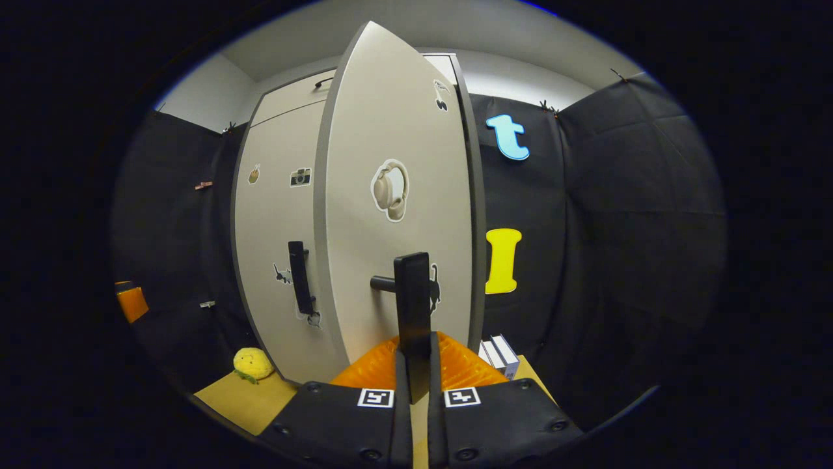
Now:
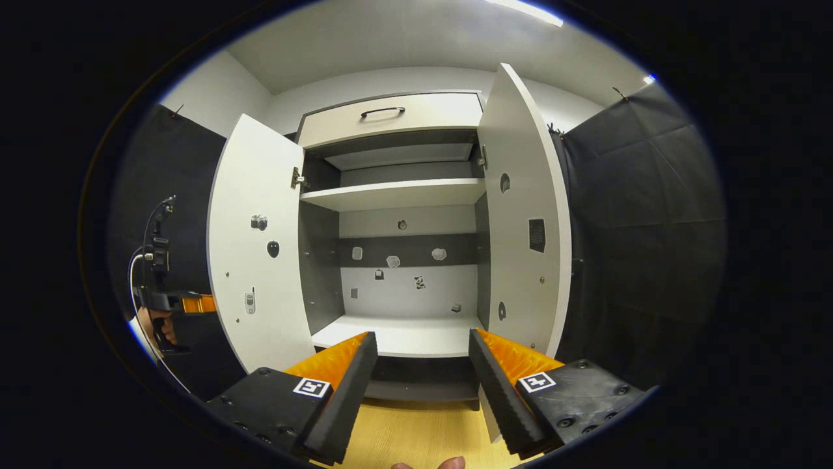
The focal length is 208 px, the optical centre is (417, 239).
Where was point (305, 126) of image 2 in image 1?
[261, 104]
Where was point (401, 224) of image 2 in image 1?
hidden
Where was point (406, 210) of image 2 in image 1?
hidden
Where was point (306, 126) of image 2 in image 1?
[262, 105]
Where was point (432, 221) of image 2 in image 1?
hidden
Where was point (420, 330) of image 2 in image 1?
hidden
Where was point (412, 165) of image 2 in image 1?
hidden
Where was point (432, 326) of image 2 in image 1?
hidden
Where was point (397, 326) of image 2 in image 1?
hidden
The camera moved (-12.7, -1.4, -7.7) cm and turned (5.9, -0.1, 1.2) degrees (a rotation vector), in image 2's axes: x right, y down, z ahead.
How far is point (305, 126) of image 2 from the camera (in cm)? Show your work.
In image 1: (261, 104)
Lens distortion: too large to triangulate
Depth by eye ≈ 45.0 cm
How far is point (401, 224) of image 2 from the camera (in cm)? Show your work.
In image 1: hidden, so can't triangulate
Depth by eye ≈ 76.0 cm
